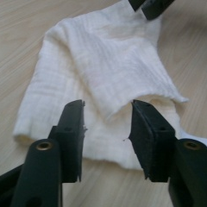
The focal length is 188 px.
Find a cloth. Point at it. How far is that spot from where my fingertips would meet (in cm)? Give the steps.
Where the fingertips would meet: at (105, 115), depth ≈ 11.4 cm
Cloth: at (109, 55), depth ≈ 21.7 cm
Forward = object depth − fingertip depth = 21.7 − 11.4 = 10.3 cm
Right of the fingertips ≈ 1.4 cm
Down from the fingertips ≈ -6.3 cm
Total distance = √(forward² + right² + down²) = √(10.3² + 1.4² + (-6.3)²) = 12.2 cm
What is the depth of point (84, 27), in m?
0.238
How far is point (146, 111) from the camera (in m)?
0.089
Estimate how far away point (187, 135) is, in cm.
18.5
